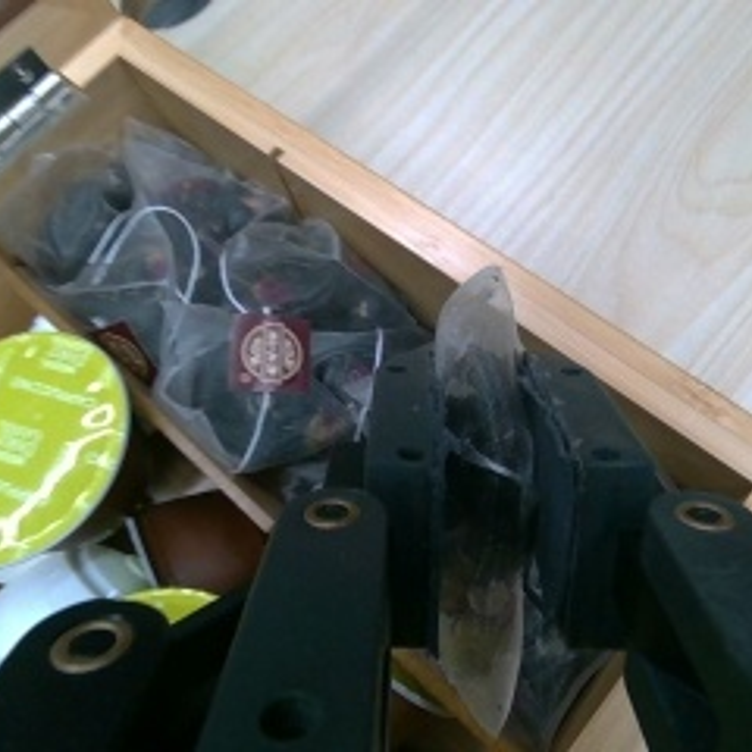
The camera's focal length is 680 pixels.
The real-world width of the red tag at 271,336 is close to 1.9 cm.
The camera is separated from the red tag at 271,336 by 17.4 cm.
